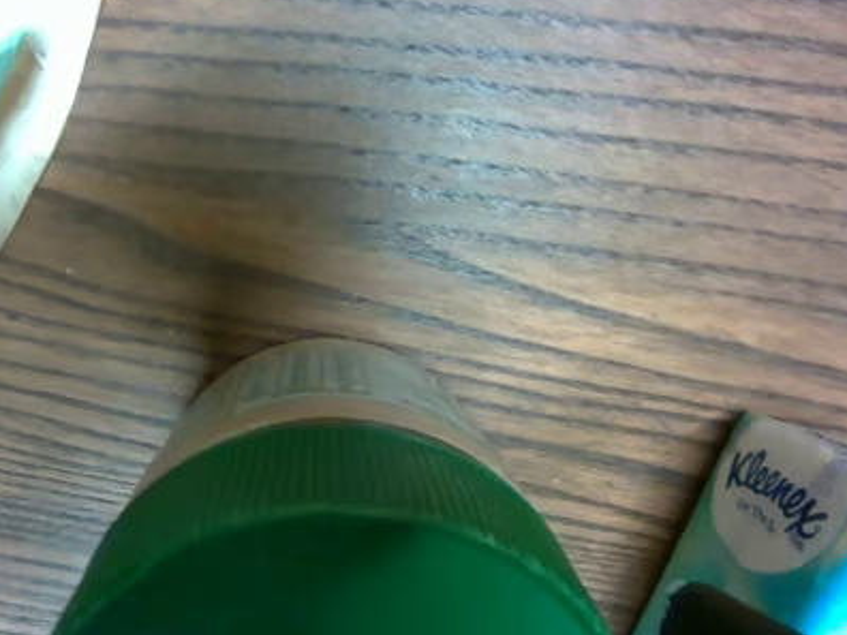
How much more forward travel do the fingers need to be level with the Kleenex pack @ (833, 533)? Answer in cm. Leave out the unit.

1.9

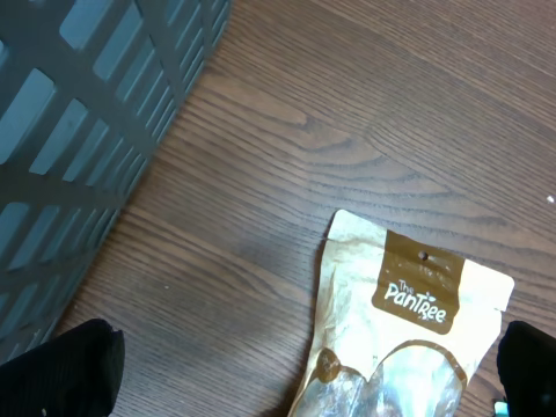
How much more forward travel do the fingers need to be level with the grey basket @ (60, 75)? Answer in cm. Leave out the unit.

4.8

